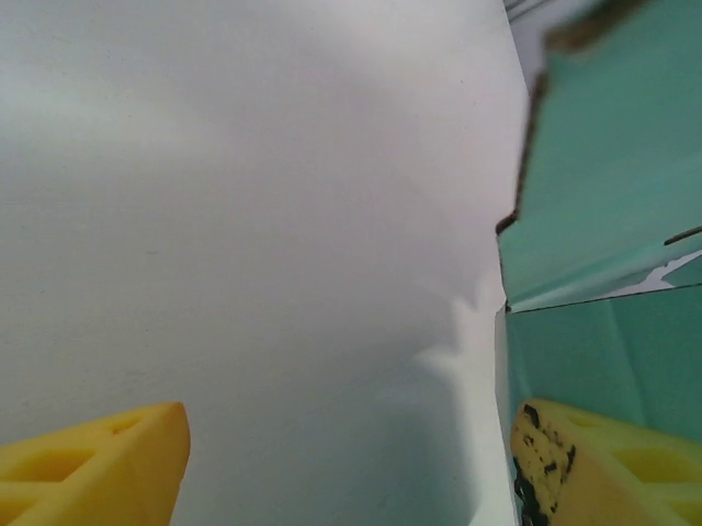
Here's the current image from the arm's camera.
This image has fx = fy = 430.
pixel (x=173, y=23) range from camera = 15.9 cm
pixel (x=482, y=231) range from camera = 36.7 cm
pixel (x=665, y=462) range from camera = 6.9 cm
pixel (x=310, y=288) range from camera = 18.5 cm
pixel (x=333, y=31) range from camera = 25.0 cm
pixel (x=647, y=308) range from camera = 7.7 cm
